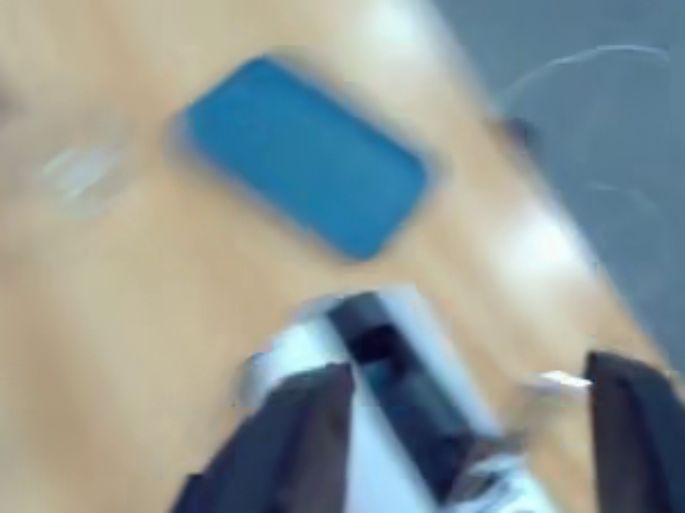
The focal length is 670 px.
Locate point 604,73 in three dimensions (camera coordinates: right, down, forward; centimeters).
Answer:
(79.1, -55.5, 208.1)

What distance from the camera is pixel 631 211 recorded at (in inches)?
70.65

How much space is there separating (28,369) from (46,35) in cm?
35.5

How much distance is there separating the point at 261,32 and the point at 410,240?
0.290 m

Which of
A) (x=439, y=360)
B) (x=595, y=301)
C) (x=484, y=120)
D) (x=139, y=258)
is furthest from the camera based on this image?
(x=484, y=120)

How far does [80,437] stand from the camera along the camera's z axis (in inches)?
21.50

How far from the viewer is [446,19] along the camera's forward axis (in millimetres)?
2078

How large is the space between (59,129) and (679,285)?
1.502 metres

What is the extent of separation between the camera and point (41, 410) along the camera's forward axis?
0.555 m

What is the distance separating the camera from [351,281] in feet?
2.171

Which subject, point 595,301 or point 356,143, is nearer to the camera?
point 595,301

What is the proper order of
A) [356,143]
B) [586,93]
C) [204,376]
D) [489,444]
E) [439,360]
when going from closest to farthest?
[489,444], [439,360], [204,376], [356,143], [586,93]

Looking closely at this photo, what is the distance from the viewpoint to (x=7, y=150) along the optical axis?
687 millimetres

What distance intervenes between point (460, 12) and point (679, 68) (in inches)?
28.77

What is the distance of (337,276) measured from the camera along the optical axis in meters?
0.662

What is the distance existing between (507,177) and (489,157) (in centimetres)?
3.2

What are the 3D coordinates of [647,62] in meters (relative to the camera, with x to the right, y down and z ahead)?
(0.955, -0.615, 2.145)

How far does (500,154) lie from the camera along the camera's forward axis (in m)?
0.782

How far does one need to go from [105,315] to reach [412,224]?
0.978 feet

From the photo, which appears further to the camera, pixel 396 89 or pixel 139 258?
pixel 396 89

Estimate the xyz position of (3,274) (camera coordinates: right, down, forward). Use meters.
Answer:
(-0.273, 0.020, 0.617)

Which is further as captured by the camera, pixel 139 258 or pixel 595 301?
pixel 595 301

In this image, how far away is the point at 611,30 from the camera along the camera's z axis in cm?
219.7
